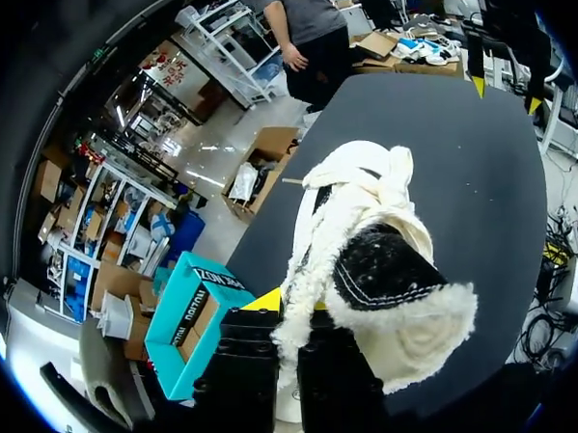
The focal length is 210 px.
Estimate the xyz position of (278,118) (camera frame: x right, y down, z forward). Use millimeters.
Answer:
(-131, -1218, 2317)

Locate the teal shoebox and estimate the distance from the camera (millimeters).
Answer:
(195, 312), 501 millimeters

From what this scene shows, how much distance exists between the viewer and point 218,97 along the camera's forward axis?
2.88 meters

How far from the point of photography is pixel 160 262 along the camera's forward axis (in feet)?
6.22

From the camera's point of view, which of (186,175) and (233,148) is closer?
(233,148)

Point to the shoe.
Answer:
(373,269)

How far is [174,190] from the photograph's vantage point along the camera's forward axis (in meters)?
2.59

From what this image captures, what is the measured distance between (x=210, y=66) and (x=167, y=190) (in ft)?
6.64

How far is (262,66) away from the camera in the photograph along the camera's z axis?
8.171 ft

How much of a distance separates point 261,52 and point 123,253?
337.8cm

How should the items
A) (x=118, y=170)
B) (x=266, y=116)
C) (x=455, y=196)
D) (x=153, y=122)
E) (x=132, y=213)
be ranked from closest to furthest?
(x=455, y=196) < (x=118, y=170) < (x=132, y=213) < (x=266, y=116) < (x=153, y=122)

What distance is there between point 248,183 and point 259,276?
1.00 metres

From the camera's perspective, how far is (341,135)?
20.51 inches

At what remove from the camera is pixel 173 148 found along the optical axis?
3337 mm

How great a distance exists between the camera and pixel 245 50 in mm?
2132

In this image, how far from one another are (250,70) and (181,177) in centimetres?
211.0

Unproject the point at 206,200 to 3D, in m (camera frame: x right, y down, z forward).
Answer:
(-1.046, -0.207, 2.421)

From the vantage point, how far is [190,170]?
123.35 inches

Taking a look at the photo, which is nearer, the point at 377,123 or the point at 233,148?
the point at 377,123
